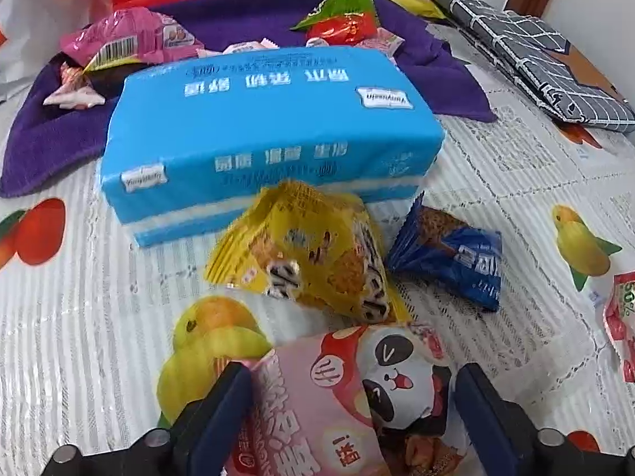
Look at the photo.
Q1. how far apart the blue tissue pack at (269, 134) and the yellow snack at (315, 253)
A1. 5.2 centimetres

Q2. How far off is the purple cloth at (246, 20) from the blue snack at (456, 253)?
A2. 32.7 centimetres

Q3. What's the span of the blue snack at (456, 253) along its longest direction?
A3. 5.9 centimetres

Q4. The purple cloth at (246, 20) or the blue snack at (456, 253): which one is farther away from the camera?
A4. the purple cloth

